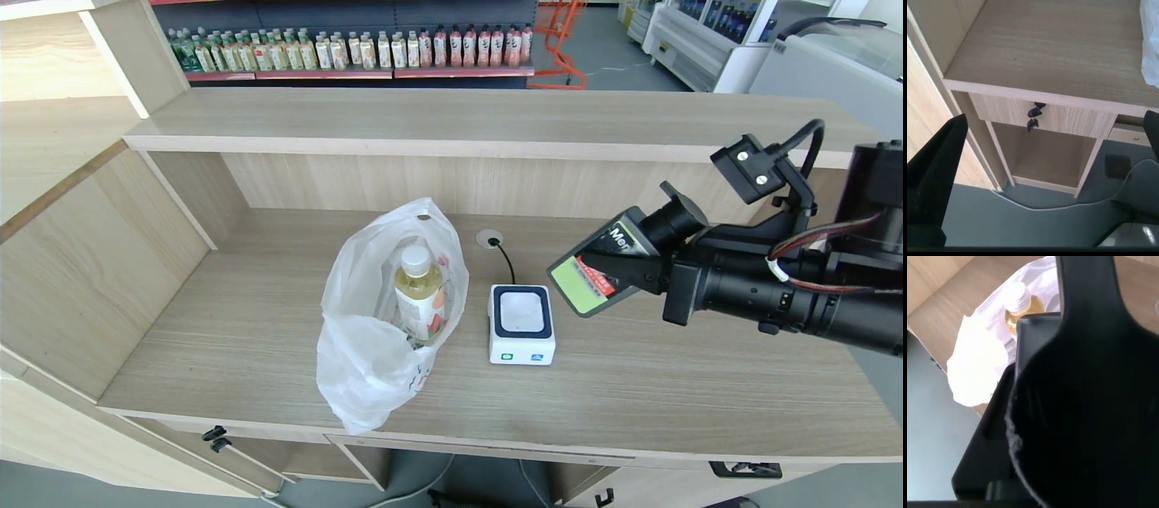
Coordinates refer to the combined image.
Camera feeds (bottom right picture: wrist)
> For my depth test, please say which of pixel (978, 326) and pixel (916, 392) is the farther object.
Pixel (916, 392), I'd say.
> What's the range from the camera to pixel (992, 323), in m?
Maybe 0.46 m.
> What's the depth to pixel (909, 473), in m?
Approximately 1.26 m.
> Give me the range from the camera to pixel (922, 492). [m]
Approximately 1.19 m.
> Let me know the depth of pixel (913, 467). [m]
Maybe 1.27 m.
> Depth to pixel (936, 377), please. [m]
Roughly 1.56 m.
